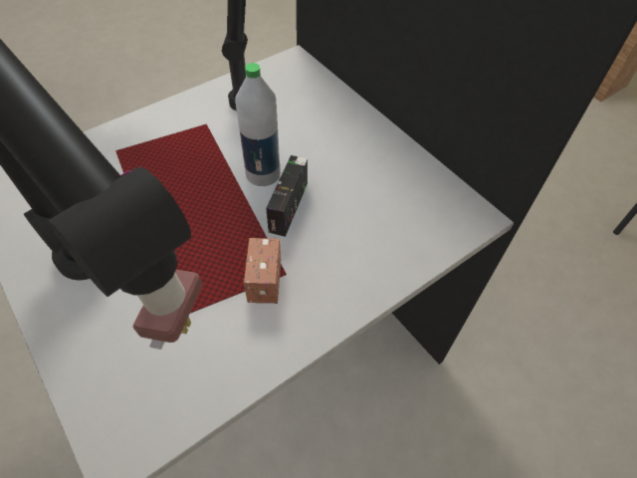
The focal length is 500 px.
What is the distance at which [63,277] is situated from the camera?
1.073 metres

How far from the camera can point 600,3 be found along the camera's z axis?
2.597 ft

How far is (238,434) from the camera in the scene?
171.2 centimetres

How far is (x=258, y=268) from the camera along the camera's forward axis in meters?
0.999

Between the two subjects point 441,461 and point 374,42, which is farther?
point 441,461

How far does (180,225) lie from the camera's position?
20.68 inches

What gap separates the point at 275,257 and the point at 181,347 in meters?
0.255

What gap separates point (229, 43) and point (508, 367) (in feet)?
4.891

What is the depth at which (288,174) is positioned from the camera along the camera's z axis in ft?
3.745

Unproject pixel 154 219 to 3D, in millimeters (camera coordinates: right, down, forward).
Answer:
(-166, -20, 505)

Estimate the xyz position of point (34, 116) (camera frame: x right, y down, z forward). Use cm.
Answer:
(-30.4, -13.2, 53.3)

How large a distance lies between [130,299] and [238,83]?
644 millimetres

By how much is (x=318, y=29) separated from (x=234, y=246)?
743 millimetres

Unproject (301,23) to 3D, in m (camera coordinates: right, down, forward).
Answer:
(-0.053, -0.661, 1.528)

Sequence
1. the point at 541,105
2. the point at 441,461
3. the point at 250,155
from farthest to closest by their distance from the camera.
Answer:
1. the point at 441,461
2. the point at 250,155
3. the point at 541,105

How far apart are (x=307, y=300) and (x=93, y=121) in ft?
6.883

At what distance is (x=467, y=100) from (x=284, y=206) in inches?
18.79

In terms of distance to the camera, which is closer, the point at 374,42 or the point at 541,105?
the point at 541,105

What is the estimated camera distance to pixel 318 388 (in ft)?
5.945

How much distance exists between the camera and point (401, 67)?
1249mm

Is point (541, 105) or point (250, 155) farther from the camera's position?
point (250, 155)

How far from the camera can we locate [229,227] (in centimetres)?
115.8

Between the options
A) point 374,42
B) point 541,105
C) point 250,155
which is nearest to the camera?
point 541,105
